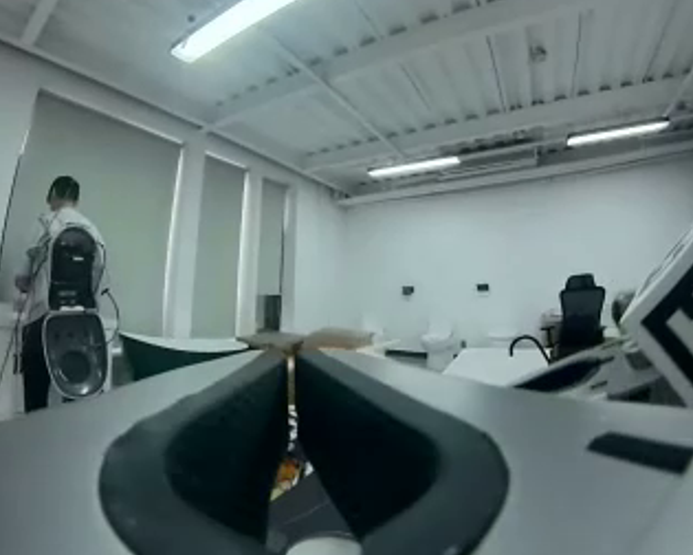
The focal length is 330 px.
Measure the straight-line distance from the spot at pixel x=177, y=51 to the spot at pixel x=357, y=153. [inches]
107.8 in.
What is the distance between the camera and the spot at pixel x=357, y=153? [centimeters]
399.1 cm.
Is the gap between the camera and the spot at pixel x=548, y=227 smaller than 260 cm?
No.
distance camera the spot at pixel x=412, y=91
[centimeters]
277.7 cm.
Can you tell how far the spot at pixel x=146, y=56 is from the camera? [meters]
1.911 m.
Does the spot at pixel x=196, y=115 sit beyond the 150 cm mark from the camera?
Yes.
